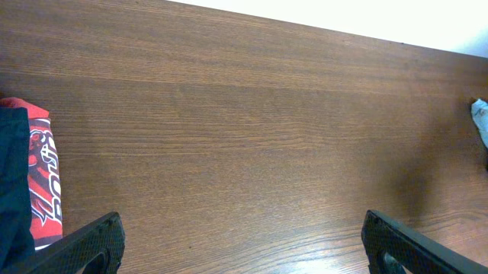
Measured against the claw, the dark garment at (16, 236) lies left.
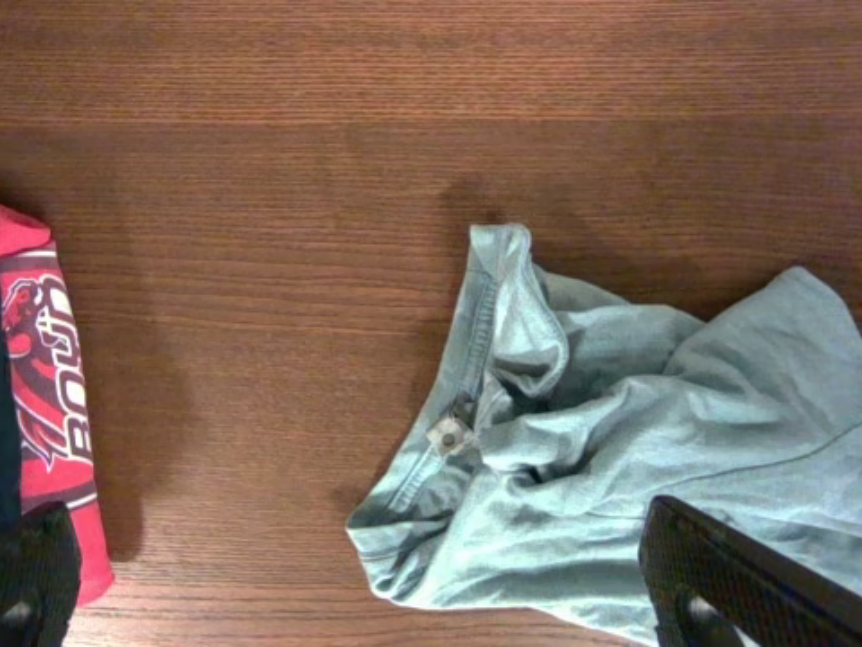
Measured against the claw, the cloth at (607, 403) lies right.
